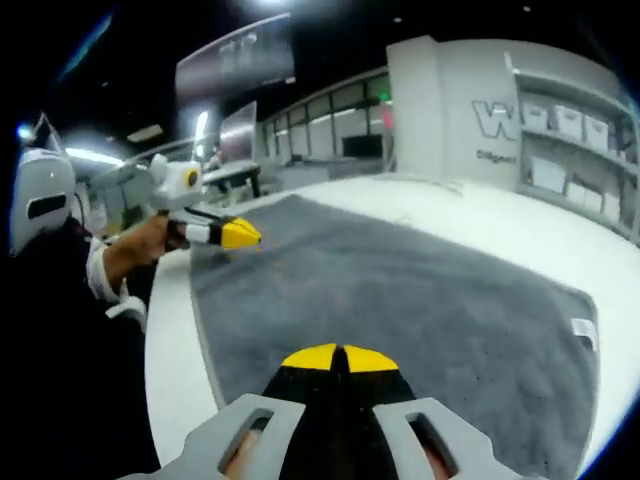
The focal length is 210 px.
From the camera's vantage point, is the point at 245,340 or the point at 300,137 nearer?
the point at 245,340

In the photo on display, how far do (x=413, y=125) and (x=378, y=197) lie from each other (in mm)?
2400

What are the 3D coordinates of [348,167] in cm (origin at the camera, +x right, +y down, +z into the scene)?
(19.0, -97.4, 240.7)

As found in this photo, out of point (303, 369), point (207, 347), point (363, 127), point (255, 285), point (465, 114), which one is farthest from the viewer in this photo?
point (363, 127)

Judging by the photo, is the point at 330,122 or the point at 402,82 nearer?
the point at 402,82

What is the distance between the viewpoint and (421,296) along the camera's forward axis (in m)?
0.193

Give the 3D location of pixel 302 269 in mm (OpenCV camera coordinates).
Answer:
(-37, 26, 260)

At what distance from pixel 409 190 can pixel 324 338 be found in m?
0.640

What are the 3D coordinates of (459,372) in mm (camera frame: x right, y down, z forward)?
(89, 87, 110)

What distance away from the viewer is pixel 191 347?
14.8cm

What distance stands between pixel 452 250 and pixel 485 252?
0.185 feet

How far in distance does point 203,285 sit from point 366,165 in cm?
263.6

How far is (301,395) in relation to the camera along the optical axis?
0.198 ft

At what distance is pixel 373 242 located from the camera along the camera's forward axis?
0.313 meters

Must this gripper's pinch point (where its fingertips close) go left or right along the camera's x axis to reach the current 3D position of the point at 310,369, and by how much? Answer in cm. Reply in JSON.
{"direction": "left", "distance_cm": 2.1}

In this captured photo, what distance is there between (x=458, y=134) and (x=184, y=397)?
2975mm

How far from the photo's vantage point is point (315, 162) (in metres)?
2.583

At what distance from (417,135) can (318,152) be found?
9.879ft

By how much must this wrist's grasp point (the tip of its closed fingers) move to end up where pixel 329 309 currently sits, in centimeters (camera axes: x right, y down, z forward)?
(-1.4, 0.1, 6.3)

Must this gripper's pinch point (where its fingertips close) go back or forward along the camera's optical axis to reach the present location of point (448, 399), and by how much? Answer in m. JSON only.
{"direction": "back", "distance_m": 0.033}

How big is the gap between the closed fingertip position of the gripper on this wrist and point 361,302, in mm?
70

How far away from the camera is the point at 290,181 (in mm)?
2768

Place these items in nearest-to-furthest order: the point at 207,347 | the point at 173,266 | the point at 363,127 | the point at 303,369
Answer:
the point at 303,369 < the point at 207,347 < the point at 173,266 < the point at 363,127

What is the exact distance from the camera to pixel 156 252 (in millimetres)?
240

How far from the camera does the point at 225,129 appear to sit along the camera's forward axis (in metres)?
0.788

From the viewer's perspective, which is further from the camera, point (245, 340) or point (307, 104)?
point (307, 104)

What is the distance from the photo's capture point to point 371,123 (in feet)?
11.364
